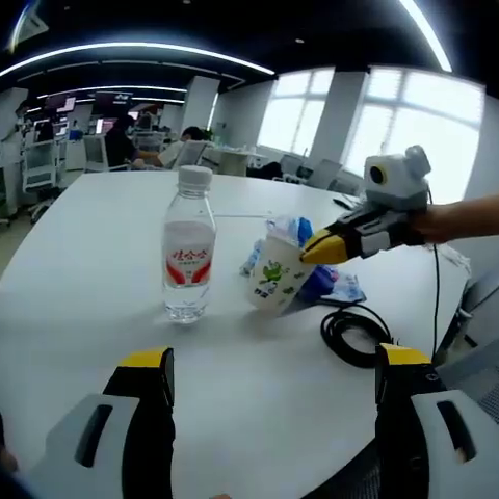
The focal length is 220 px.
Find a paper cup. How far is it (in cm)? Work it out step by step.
Position in the image: (280, 274)
Edge pixels: (255, 266), (300, 288)
Span in the image = sqrt((300 - 255)**2 + (288 - 266)**2) = 50 px
Actual span ~ 6.0 cm
Depth = focal length * actual span / span in the image = 220 * 6.0 / 50 = 26.4 cm
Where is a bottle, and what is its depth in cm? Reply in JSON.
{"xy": [189, 228], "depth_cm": 19.1}
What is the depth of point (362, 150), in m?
2.49
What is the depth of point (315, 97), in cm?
300.2
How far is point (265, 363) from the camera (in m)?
0.23
